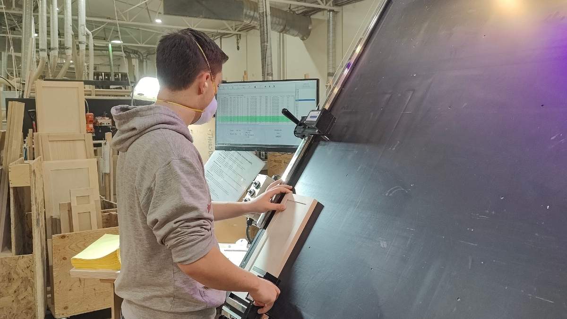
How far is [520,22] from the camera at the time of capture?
1.04 metres

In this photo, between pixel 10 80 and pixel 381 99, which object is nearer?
pixel 381 99

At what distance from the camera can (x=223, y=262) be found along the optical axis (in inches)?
35.4

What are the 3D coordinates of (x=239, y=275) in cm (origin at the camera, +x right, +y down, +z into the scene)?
(-10, 27, 92)

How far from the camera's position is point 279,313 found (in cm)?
102

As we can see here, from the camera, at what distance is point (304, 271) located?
41.2 inches

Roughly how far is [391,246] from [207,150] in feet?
6.20

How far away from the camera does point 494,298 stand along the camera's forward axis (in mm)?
733

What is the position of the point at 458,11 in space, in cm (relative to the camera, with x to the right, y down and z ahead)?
(53, -45, 122)

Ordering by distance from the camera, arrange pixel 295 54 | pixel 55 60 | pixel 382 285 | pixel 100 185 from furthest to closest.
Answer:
pixel 295 54 → pixel 55 60 → pixel 100 185 → pixel 382 285

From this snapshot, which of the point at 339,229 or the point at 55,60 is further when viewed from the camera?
the point at 55,60

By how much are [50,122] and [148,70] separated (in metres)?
10.7

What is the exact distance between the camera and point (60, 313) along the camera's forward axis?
2.79 m

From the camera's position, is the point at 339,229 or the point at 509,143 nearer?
the point at 509,143

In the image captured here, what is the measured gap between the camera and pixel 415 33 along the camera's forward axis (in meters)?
1.32

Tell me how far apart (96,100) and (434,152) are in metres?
4.41

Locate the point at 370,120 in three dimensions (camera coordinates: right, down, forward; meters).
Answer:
(0.27, -0.12, 1.25)

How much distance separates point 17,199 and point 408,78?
2.80m

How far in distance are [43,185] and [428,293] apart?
9.92 ft

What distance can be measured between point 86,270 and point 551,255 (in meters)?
1.75

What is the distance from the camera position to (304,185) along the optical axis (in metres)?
1.28

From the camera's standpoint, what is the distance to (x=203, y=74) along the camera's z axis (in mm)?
1039

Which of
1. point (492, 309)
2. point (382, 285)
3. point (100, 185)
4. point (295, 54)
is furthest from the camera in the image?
point (295, 54)
